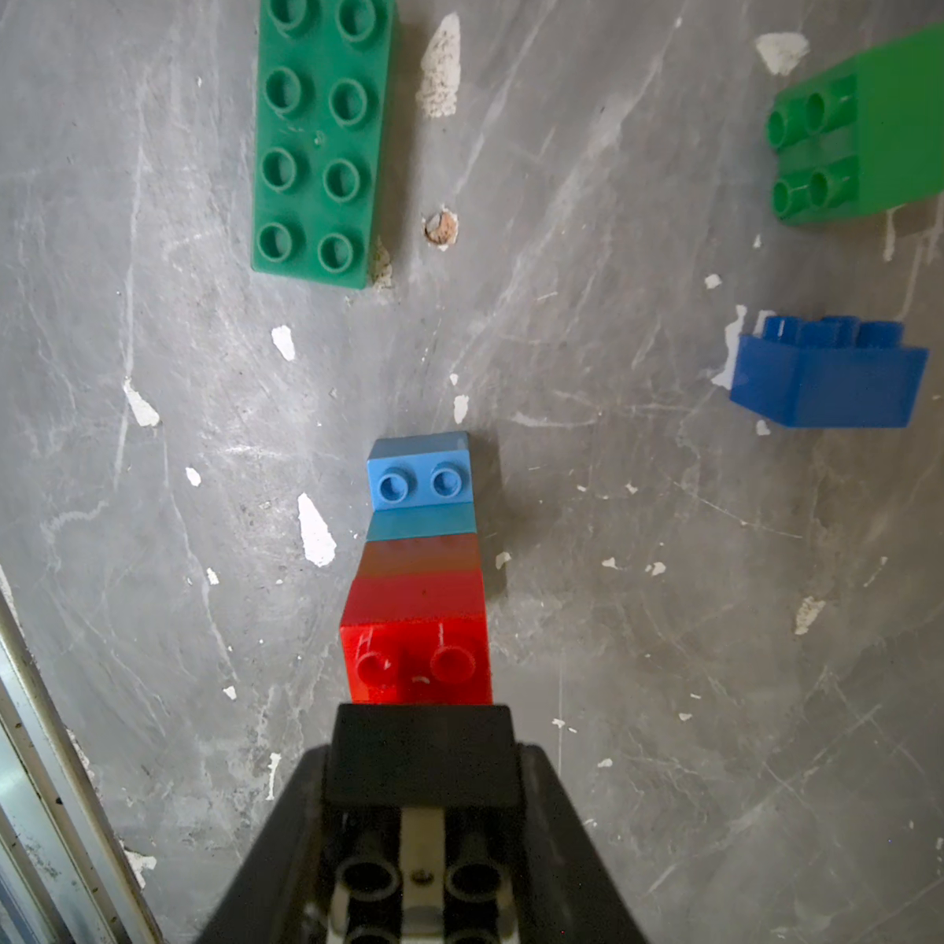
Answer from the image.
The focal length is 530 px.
Q: Is the blue square brick @ [818, 375] on the gripper's right or left side?
[1] left
[2] right
A: 2
Q: Is the green square brick @ [326, 41] on the gripper's right or left side?
[1] left
[2] right
A: 1
Q: In the wrist camera, up or down from the end effector centerline, how far is the green square brick @ [326, 41]?
[1] up: 0.118 m
[2] down: 0.118 m
A: 1
Q: Hand frame: the blue square brick @ [818, 375]'s up/down offset from the tool axis?
[1] up: 0.048 m
[2] down: 0.048 m
A: 1
Q: How far ahead of your fingertips is the green square brick @ [326, 41], counting only the way the gripper faces?
[1] 0.094 m
[2] 0.044 m
[3] 0.203 m
[4] 0.436 m
A: 1
Q: Would the gripper still be short of the blue square brick @ [818, 375] after advancing 0.05 m in the direction it points?
[1] No
[2] Yes
A: 2
